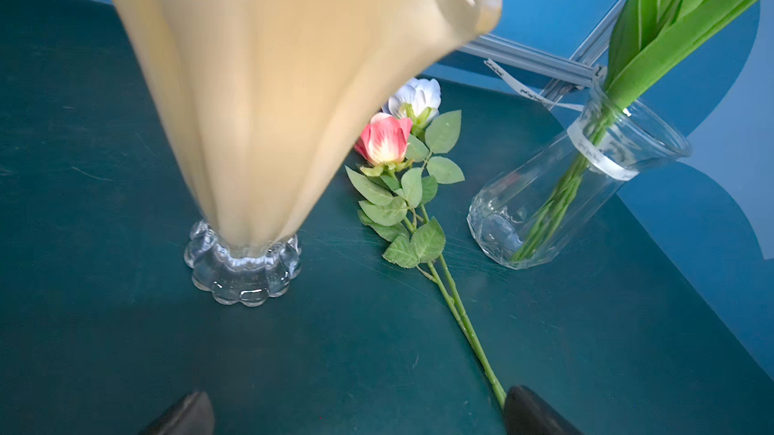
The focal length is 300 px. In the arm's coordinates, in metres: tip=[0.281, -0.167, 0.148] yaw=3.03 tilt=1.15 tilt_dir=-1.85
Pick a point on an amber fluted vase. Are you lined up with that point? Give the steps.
Amber fluted vase: pixel (261, 94)
Going straight down, the gripper lands at: (284, 427)
Gap right in the picture ≈ -0.047 m
Gap up in the picture ≈ 0.061 m
Picture right, in the arm's axes = (cos(yaw), sin(yaw)) = (cos(3.03), sin(3.03)) = (-0.994, 0.111)
Picture up, in the arm's axes = (-sin(yaw), cos(yaw)) = (-0.111, -0.994)
Move = gap right * picture right + gap up * picture up = -0.047 * (-0.994, 0.111) + 0.061 * (-0.111, -0.994) = (0.040, -0.066) m
Target = tip + move = (0.281, -0.167) + (0.040, -0.066) = (0.321, -0.233) m
Distance to move = sqrt(0.040^2 + (-0.066)^2) = 0.077 m
Lined up (within 0.02 m)? 0.077 >= 0.02, so no
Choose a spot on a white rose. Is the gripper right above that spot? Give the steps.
White rose: pixel (417, 96)
Going straight down, the gripper lands at: (284, 427)
Gap right in the picture ≈ 0.106 m
Gap up in the picture ≈ 0.322 m
Picture right, in the arm's axes = (cos(yaw), sin(yaw)) = (cos(3.03), sin(3.03)) = (-0.994, 0.111)
Picture up, in the arm's axes = (-sin(yaw), cos(yaw)) = (-0.111, -0.994)
Move = gap right * picture right + gap up * picture up = 0.106 * (-0.994, 0.111) + 0.322 * (-0.111, -0.994) = (-0.141, -0.308) m
Target = tip + move = (0.281, -0.167) + (-0.141, -0.308) = (0.140, -0.475) m
Distance to move = sqrt((-0.141)^2 + (-0.308)^2) = 0.339 m
Lined up (within 0.02 m)? 0.339 >= 0.02, so no
